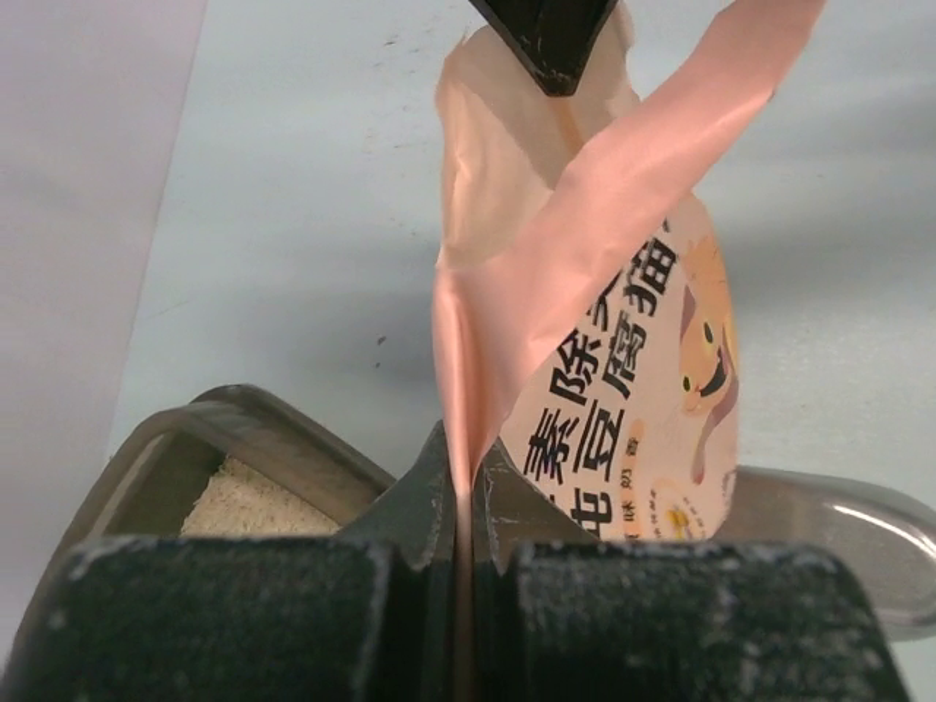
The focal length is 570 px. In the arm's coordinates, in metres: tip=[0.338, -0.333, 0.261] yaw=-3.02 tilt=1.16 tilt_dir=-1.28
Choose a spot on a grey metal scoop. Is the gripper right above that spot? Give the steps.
Grey metal scoop: at (875, 527)
Spot straight below the gripper: (606, 466)
Error right in the picture ≈ 0.139 m
Error up in the picture ≈ -0.035 m
Picture right, in the arm's axes = (cos(yaw), sin(yaw)) = (cos(-3.02), sin(-3.02)) = (-0.993, -0.121)
Picture up, in the arm's axes = (-sin(yaw), cos(yaw)) = (0.121, -0.993)
Move = error right · picture right + error up · picture up = 0.139 · (-0.993, -0.121) + (-0.035) · (0.121, -0.993) = (-0.142, 0.018) m
New position = tip + move = (0.338, -0.333) + (-0.142, 0.018) = (0.196, -0.315) m
Distance to move = √((-0.142)² + 0.018²) = 0.143 m
Lined up (within 0.02 m)? 0.143 ≥ 0.02, so no
